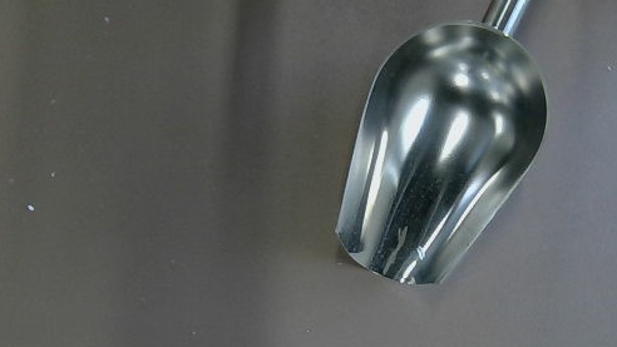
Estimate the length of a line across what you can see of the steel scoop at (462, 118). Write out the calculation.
True span ≈ 9.5 cm
Edges: (372, 89), (539, 143)
Span in the image = √((539 - 372)² + (143 - 89)²) = 176 px
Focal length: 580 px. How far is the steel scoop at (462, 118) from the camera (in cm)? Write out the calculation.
Distance = focal length × true span / span in the image = 580 × 9.5 / 176 = 31.3 cm
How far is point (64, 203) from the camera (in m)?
0.340
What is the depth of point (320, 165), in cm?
34.7
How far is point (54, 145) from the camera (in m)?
0.339
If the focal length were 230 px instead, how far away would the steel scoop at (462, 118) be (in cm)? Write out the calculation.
Distance = focal length × true span / span in the image = 230 × 9.5 / 176 = 12.4 cm
